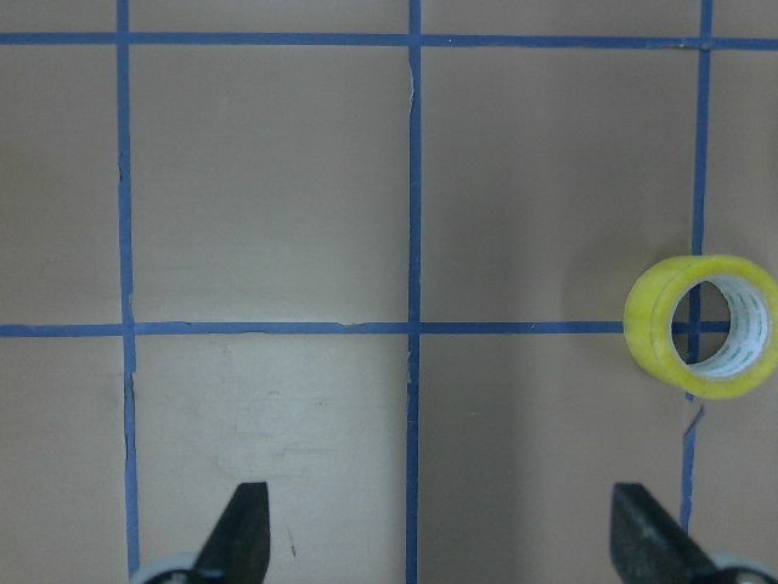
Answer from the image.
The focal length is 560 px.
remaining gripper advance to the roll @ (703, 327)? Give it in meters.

0.335 m

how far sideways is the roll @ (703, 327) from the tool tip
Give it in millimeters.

right: 257 mm

